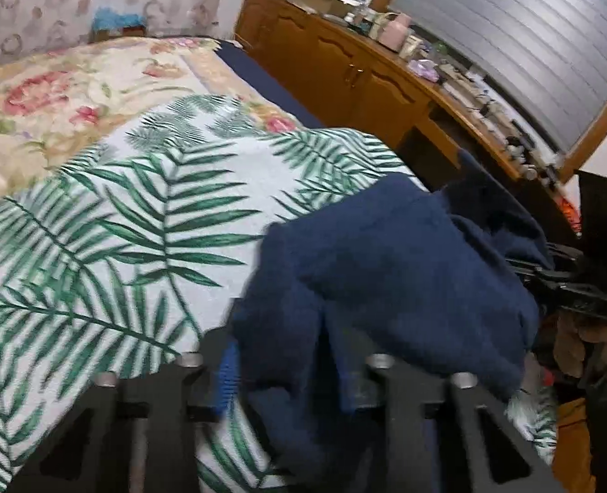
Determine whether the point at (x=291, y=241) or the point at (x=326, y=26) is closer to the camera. point at (x=291, y=241)
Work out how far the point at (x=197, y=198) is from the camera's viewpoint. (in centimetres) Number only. 15.2
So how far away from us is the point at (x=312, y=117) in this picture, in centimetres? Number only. 84.3
